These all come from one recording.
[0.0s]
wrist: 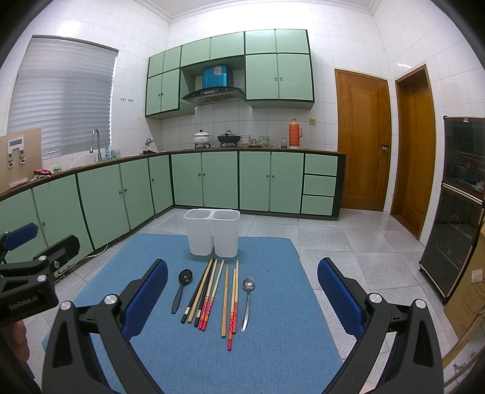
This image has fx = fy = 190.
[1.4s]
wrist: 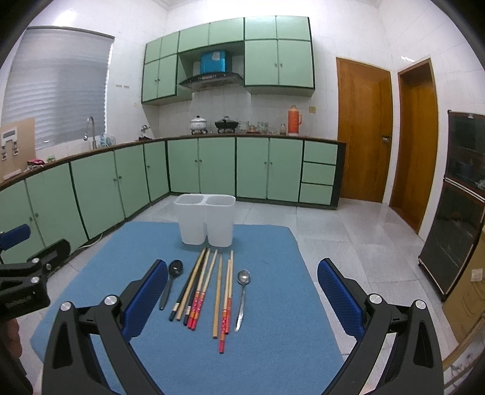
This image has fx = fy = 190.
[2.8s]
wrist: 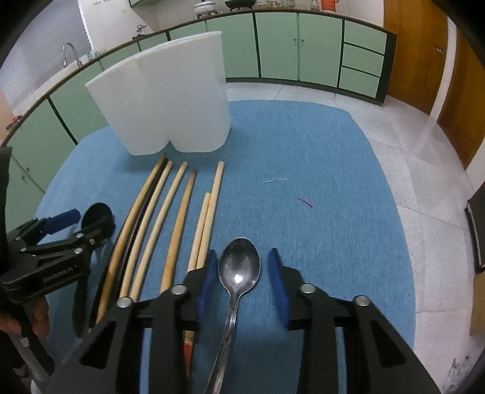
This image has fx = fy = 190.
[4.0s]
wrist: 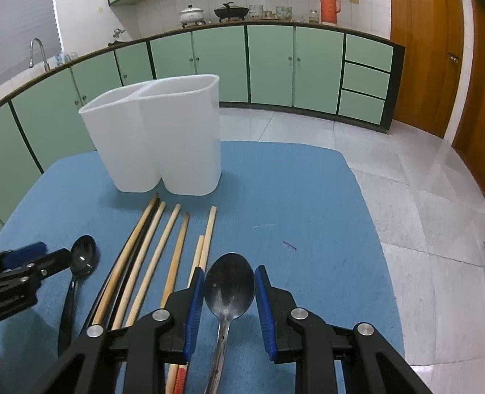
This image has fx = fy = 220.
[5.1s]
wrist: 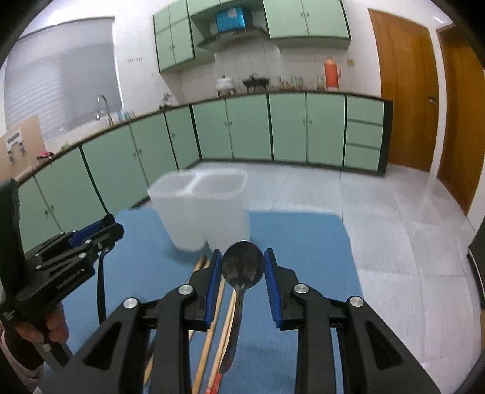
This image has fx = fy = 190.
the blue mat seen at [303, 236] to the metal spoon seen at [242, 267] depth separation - 20.6 cm
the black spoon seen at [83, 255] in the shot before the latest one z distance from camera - 17.3 cm
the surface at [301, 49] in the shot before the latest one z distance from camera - 133.4 cm
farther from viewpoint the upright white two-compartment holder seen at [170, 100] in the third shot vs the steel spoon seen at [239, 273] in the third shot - the upright white two-compartment holder
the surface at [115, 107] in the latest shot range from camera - 149.0 cm
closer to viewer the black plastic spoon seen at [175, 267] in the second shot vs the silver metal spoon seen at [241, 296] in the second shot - the silver metal spoon
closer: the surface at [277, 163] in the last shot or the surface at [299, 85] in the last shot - the surface at [299, 85] in the last shot
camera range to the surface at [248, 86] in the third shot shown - 145.9 cm
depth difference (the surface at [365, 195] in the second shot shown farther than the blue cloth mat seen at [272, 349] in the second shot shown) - 209.0 cm
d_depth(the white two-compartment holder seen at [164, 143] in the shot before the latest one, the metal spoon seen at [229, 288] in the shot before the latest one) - 9.2 cm
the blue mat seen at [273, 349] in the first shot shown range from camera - 24.1 cm
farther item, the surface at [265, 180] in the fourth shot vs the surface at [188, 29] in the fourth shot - the surface at [188, 29] in the fourth shot
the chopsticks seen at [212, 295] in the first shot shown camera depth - 36.5 cm
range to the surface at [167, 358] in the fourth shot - 5.5 cm
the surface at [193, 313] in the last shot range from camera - 6.4 cm
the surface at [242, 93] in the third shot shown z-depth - 137.9 cm
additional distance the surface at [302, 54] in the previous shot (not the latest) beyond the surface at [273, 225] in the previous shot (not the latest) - 115.0 cm
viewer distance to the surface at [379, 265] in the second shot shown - 105.5 cm
